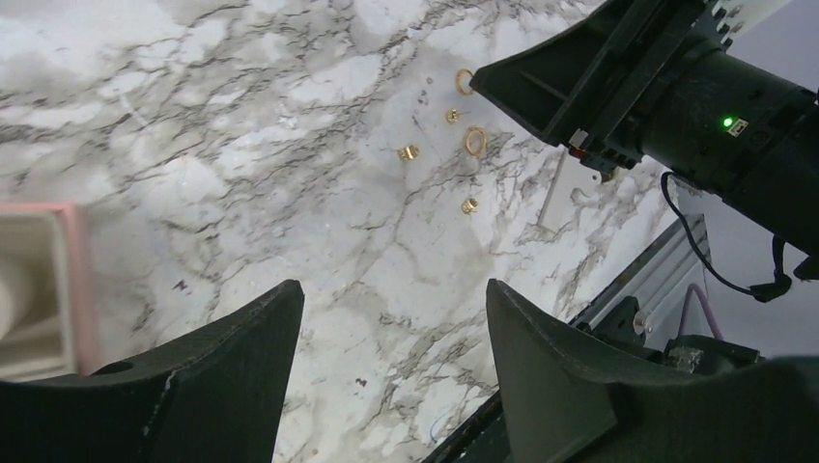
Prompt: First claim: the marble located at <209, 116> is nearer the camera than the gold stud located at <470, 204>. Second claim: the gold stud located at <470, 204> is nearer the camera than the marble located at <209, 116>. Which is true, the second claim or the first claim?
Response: The first claim.

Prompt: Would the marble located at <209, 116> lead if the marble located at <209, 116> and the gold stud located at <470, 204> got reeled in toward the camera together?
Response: Yes.

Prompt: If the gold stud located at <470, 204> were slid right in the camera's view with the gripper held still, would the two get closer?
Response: No.

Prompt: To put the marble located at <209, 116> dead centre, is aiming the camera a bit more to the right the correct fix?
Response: No.

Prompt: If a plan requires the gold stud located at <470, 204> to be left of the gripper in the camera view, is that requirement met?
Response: No.

